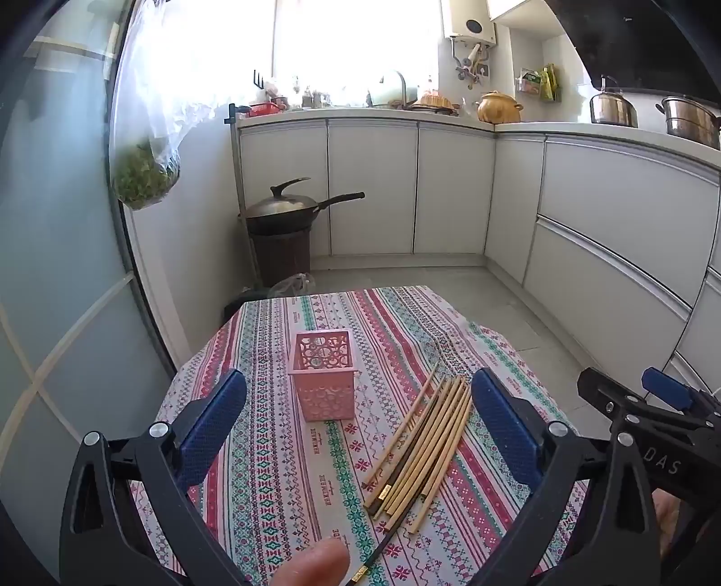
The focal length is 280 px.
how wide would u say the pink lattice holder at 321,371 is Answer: Best guess: 0.071 metres.
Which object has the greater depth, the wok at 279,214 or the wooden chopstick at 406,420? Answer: Farther: the wok
